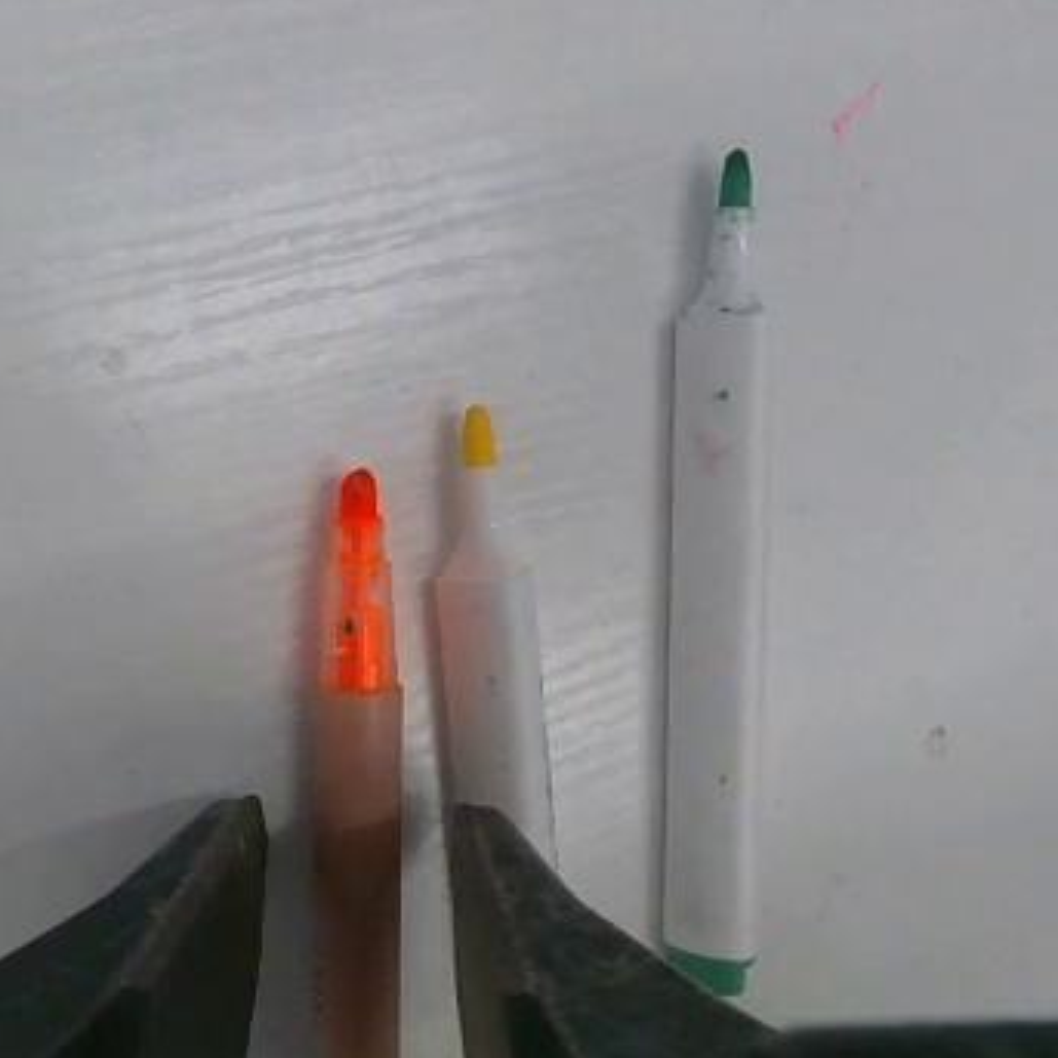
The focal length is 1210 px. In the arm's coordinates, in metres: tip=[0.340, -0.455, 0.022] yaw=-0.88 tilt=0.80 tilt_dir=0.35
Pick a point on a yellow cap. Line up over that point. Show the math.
Yellow cap: at (476, 430)
Spot straight below the gripper: (353, 824)
Offset right in the picture ~ 0.015 m
Offset up in the picture ~ 0.048 m
Picture right, in the arm's axes = (cos(yaw), sin(yaw)) = (cos(-0.88), sin(-0.88)) = (0.637, -0.771)
Picture up, in the arm's axes = (-sin(yaw), cos(yaw)) = (0.771, 0.637)
Move = offset right * picture right + offset up * picture up = 0.015 * (0.637, -0.771) + 0.048 * (0.771, 0.637) = (0.047, 0.019) m
New position = tip + move = (0.340, -0.455) + (0.047, 0.019) = (0.387, -0.436) m
Length of the move = sqrt(0.047**2 + 0.019**2) = 0.051 m
Already lined up (within 0.02 m)? 0.051 >= 0.02, so no
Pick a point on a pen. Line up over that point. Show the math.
Pen: at (362, 704)
Spot straight below the gripper: (353, 824)
Offset right in the picture ~ 0.000 m
Offset up in the picture ~ 0.016 m
Picture right, in the arm's axes = (cos(yaw), sin(yaw)) = (cos(-0.88), sin(-0.88)) = (0.637, -0.771)
Picture up, in the arm's axes = (-sin(yaw), cos(yaw)) = (0.771, 0.637)
Move = offset right * picture right + offset up * picture up = 0.000 * (0.637, -0.771) + 0.016 * (0.771, 0.637) = (0.012, 0.010) m
New position = tip + move = (0.340, -0.455) + (0.012, 0.010) = (0.352, -0.445) m
Length of the move = sqrt(0.012**2 + 0.010**2) = 0.016 m
Already lined up (within 0.02 m)? 0.016 < 0.02, so yes
